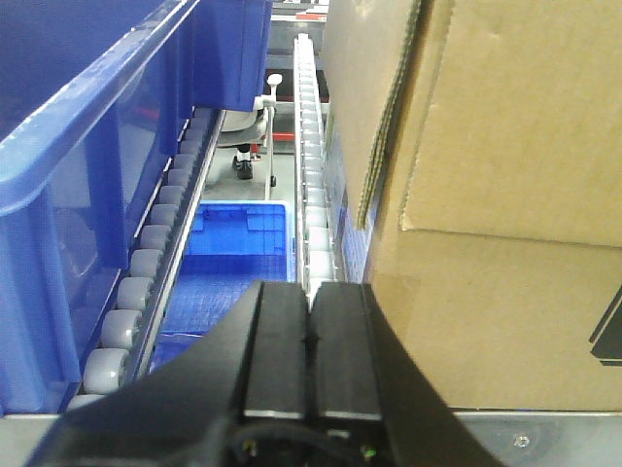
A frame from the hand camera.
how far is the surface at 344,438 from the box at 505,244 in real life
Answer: 17.6cm
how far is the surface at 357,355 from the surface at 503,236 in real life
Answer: 15.6cm
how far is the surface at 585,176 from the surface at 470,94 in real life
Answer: 6.1cm
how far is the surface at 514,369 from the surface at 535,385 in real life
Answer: 2.1cm
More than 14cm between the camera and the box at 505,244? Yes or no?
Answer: yes
